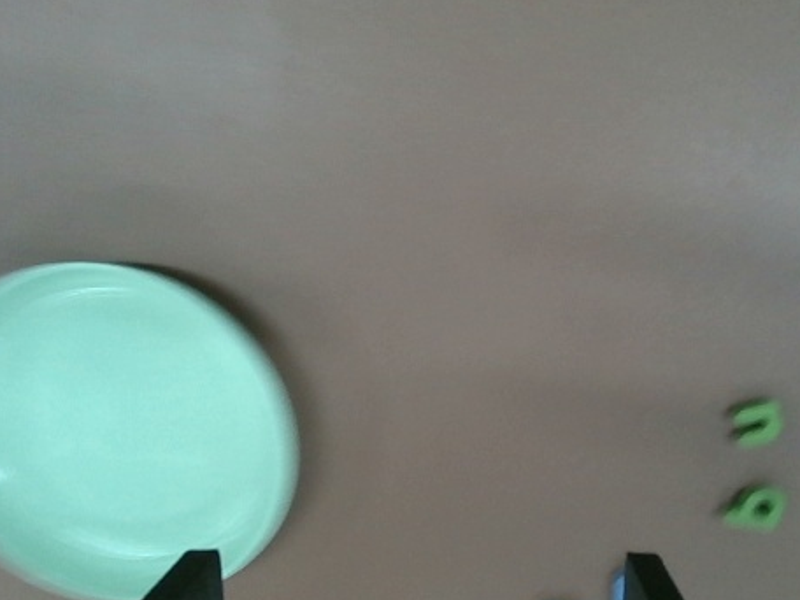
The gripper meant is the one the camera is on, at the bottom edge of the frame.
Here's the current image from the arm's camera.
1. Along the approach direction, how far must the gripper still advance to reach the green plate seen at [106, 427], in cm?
22.5
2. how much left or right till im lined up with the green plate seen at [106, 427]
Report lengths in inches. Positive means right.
-7.8
